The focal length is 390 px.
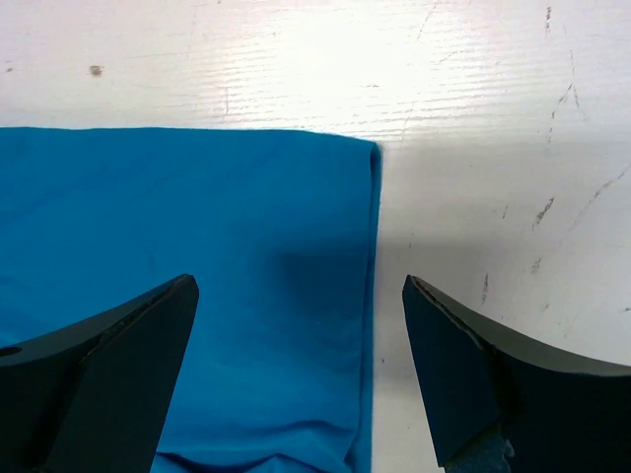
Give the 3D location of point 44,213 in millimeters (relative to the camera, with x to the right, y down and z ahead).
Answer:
(-160, -17, 226)

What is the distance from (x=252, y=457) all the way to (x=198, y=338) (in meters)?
0.087

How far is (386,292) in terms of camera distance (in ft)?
0.648

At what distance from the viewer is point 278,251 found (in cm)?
20.4

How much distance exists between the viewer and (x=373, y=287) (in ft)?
0.651

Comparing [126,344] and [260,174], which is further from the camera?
[260,174]

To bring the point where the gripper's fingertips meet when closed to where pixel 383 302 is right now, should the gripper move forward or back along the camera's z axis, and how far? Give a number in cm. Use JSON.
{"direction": "forward", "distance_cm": 5.0}

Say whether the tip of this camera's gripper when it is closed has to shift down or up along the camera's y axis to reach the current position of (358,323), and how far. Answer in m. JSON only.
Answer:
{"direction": "down", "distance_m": 0.027}

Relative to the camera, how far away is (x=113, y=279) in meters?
0.230

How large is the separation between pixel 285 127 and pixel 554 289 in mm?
149

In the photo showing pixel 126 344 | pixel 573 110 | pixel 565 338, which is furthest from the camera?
pixel 565 338

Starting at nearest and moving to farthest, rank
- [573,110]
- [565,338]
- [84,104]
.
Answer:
[573,110] → [565,338] → [84,104]

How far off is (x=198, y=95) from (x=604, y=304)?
21.8 centimetres

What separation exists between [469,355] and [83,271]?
228mm

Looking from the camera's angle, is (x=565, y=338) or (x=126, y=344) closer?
(x=126, y=344)

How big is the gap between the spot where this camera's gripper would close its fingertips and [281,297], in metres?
0.064

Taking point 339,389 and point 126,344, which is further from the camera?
point 339,389

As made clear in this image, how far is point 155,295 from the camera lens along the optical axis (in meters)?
0.117

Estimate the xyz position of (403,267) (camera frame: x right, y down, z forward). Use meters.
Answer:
(0.044, 0.012, 0.192)

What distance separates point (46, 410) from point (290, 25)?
0.171m

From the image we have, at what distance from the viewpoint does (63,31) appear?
0.652ft

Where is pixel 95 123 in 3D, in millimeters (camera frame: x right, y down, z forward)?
(-120, -65, 208)

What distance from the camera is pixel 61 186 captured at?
0.219 m

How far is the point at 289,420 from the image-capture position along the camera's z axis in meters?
0.231

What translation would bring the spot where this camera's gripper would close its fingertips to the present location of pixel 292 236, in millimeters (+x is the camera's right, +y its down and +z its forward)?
(-6, -20, 51)

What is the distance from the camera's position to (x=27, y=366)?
0.063 metres

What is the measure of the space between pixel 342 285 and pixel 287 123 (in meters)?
0.086
